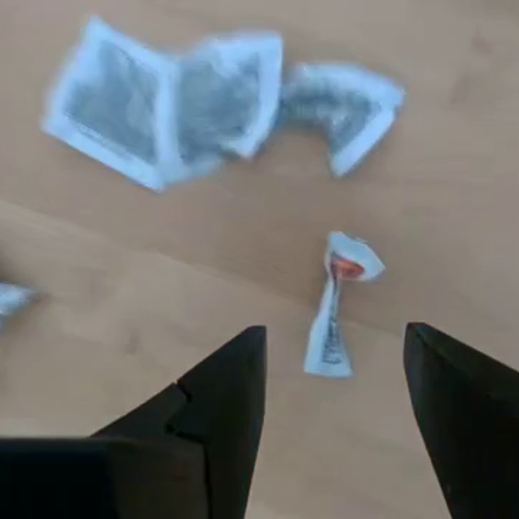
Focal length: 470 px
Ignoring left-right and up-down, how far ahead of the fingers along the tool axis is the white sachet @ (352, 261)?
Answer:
It's 8.2 cm.
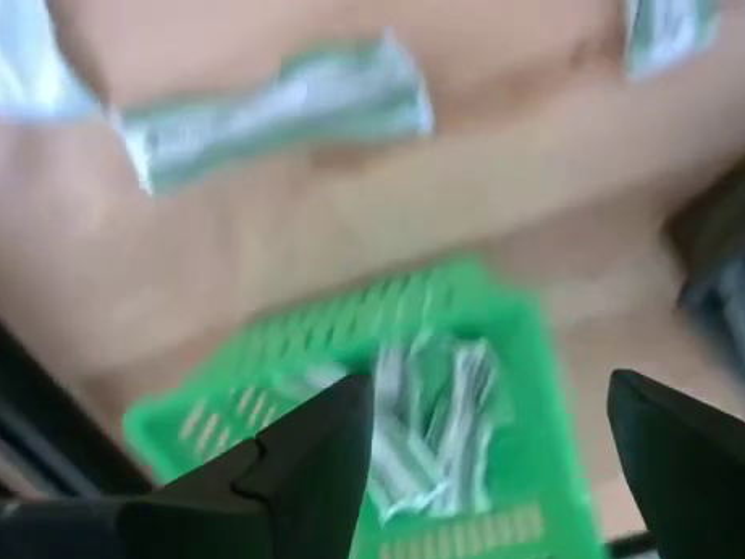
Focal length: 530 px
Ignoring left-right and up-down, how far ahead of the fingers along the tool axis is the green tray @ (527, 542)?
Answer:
It's 7.2 cm.
